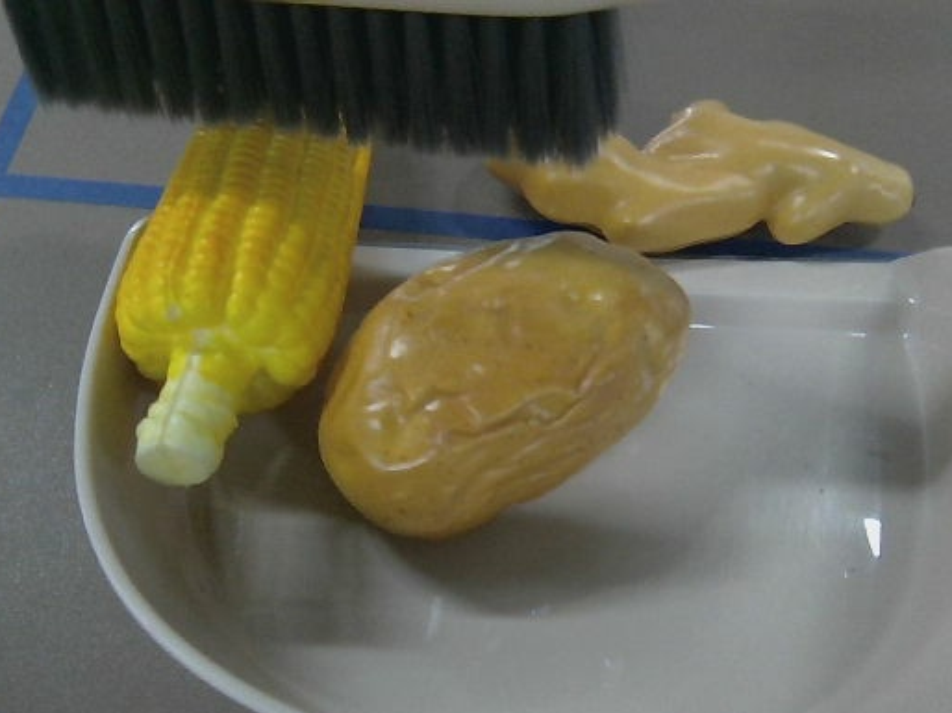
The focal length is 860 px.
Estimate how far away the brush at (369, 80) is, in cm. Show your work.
Physical span ≈ 13.3 cm
Edge pixels: (32, 80), (615, 80)
Apparent span = 615 - 32 = 583 px
Depth = focal length × physical span / apparent span = 860 × 13.3 / 583 = 19.6 cm
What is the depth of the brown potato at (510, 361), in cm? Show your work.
Physical span ≈ 9.2 cm
Edge pixels: (342, 488), (647, 259)
Apparent span = √((647 - 342)² + (488 - 259)²) = 381 px
Depth = focal length × physical span / apparent span = 860 × 9.2 / 381 = 20.8 cm
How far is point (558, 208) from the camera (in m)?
0.262
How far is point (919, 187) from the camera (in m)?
0.289
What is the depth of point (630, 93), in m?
0.308
